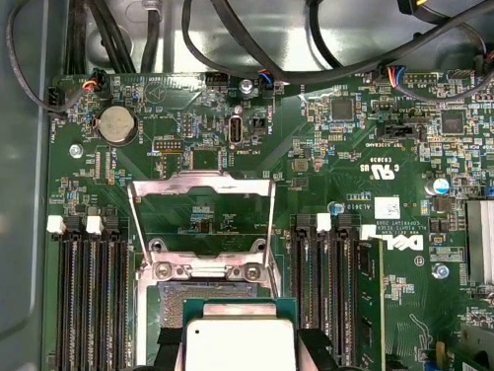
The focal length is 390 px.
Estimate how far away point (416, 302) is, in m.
0.201
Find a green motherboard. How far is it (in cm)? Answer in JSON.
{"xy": [374, 172], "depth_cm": 20.8}
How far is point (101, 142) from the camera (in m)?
0.218
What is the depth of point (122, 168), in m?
0.216
